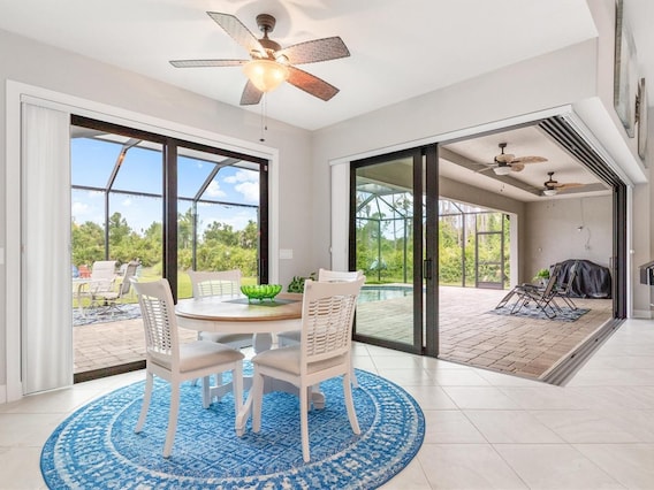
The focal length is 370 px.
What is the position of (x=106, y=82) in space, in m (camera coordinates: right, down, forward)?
(-1.94, -1.43, 3.24)

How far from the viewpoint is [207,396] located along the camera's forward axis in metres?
2.59

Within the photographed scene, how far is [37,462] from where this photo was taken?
192 centimetres

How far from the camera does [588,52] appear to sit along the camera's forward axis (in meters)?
2.78

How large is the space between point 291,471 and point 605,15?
13.0ft

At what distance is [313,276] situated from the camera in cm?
469

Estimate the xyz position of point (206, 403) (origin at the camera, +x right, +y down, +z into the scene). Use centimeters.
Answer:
(-85, 112, 260)

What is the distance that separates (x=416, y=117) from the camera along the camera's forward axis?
3.90 metres

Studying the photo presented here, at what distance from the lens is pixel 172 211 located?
375cm

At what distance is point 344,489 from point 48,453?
1623mm

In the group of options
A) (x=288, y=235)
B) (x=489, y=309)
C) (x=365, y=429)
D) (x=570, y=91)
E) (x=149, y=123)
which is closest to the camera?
(x=365, y=429)

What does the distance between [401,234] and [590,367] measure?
7.31 ft

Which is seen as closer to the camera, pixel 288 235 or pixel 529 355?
pixel 529 355

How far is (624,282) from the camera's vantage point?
6.19 m

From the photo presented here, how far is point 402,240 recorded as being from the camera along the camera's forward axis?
420cm

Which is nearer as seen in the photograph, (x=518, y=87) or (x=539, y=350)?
(x=518, y=87)

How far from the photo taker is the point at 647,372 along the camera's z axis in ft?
10.9

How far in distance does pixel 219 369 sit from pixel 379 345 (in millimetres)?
2487

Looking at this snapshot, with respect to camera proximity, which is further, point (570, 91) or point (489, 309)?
point (489, 309)

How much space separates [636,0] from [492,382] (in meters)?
3.83

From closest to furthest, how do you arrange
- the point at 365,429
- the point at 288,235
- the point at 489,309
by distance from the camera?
the point at 365,429 → the point at 288,235 → the point at 489,309

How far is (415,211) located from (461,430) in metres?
2.34

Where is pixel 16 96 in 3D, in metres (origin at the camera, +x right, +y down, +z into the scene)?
(-2.35, -1.13, 2.81)
